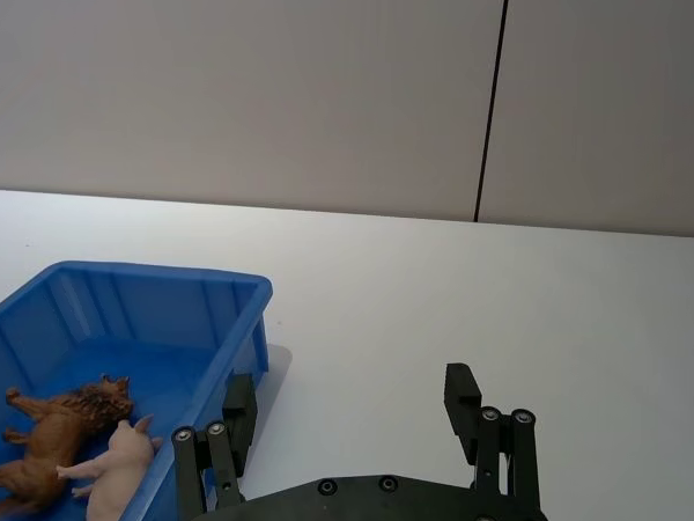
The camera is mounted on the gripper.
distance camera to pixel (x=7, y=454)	0.273 meters
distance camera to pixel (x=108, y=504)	0.219 meters
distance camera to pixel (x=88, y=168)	0.604 meters
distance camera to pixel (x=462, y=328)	0.379 meters
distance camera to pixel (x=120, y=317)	0.353 meters
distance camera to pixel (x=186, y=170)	0.581 meters
